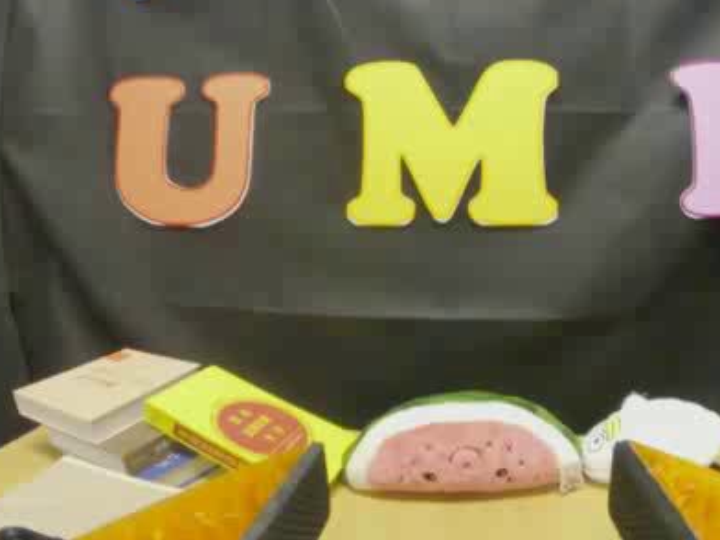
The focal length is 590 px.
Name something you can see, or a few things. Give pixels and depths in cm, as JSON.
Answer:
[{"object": "yellow book", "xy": [237, 421], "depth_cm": 77.6}, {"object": "watermelon-slice plush", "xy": [465, 443], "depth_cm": 68.4}, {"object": "small white plush", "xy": [656, 427], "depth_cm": 64.4}]

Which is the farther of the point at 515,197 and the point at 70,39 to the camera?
the point at 70,39

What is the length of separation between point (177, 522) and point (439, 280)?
0.87 m

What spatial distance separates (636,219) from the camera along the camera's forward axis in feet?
2.88

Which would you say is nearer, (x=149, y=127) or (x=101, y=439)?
(x=101, y=439)

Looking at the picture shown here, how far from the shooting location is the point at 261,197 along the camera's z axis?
1015 mm

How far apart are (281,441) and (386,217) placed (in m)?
0.45

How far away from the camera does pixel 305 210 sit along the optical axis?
100.0 cm

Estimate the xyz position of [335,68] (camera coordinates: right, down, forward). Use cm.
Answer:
(-5.2, -38.6, 95.5)

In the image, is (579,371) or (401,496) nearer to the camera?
(401,496)

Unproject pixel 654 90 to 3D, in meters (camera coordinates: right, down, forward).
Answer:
(0.478, -0.332, 0.842)

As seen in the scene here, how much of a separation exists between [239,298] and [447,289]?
36.6 centimetres

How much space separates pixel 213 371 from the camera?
34.34 inches

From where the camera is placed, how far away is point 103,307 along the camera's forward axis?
1098 mm

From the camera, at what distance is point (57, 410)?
70.3 cm

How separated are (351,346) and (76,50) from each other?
87.6 centimetres

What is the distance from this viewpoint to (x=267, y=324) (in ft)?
3.40

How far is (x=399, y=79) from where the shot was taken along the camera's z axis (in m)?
0.93
